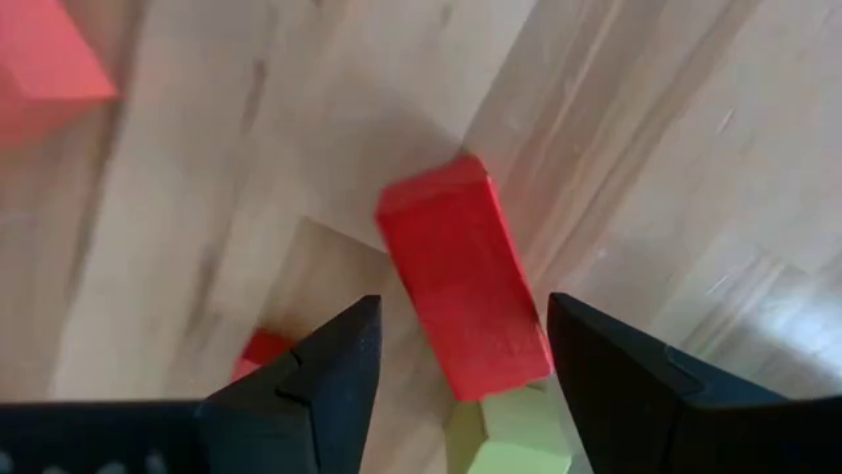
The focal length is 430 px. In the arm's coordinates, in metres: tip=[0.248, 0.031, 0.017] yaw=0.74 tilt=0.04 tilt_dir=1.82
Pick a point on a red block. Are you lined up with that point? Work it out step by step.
Red block: at (440, 219)
Going straight down, the gripper lands at: (470, 310)
Gap right in the picture ≈ -0.007 m
Gap up in the picture ≈ 0.024 m
Picture right, in the arm's axes = (cos(yaw), sin(yaw)) = (cos(0.74), sin(0.74)) = (0.738, 0.674)
Picture up, in the arm's axes = (-sin(yaw), cos(yaw)) = (-0.674, 0.738)
Move = gap right × picture right + gap up × picture up = -0.007 × (0.738, 0.674) + 0.024 × (-0.674, 0.738) = (-0.021, 0.013) m
Goal = tip + move = (0.248, 0.031) + (-0.021, 0.013) = (0.227, 0.044) m
Distance to move = √((-0.021)² + 0.013²) = 0.025 m
Lined up (within 0.02 m)? 0.025 ≥ 0.02, so no
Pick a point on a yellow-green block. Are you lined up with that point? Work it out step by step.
Yellow-green block: at (504, 429)
Going straight down, the gripper lands at: (470, 310)
Gap right in the picture ≈ 0.013 m
Gap up in the picture ≈ -0.045 m
Picture right, in the arm's axes = (cos(yaw), sin(yaw)) = (cos(0.74), sin(0.74)) = (0.738, 0.674)
Picture up, in the arm's axes = (-sin(yaw), cos(yaw)) = (-0.674, 0.738)
Move = gap right × picture right + gap up × picture up = 0.013 × (0.738, 0.674) + (-0.045) × (-0.674, 0.738) = (0.040, -0.024) m
Goal = tip + move = (0.248, 0.031) + (0.040, -0.024) = (0.288, 0.007) m
Distance to move = √(0.040² + (-0.024)²) = 0.047 m
Lined up (within 0.02 m)? 0.047 ≥ 0.02, so no
